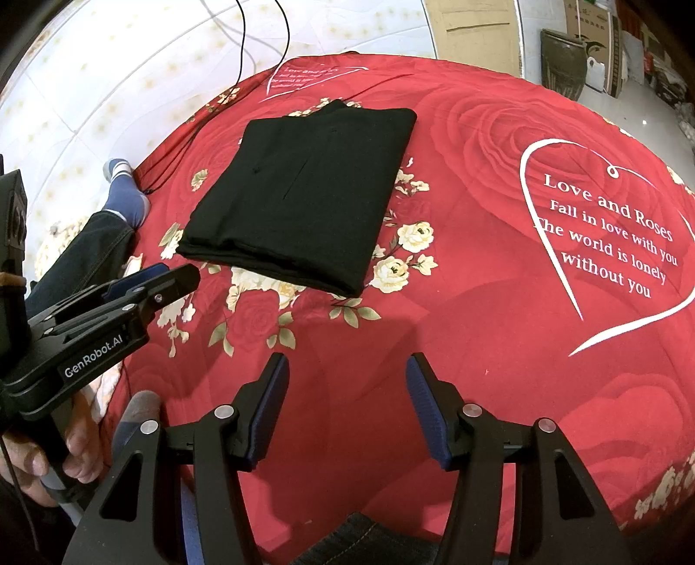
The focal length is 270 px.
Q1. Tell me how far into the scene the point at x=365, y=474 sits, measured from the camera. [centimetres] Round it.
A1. Looks like 12 cm.

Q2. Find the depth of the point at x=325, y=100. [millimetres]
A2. Looks like 325 mm.

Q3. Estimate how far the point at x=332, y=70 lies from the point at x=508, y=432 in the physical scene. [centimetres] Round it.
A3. Just about 60 cm.

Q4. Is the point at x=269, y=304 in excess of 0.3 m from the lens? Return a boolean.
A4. False

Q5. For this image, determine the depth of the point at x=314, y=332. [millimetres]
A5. 174 mm.

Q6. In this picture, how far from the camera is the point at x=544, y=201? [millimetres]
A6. 153 mm or so.

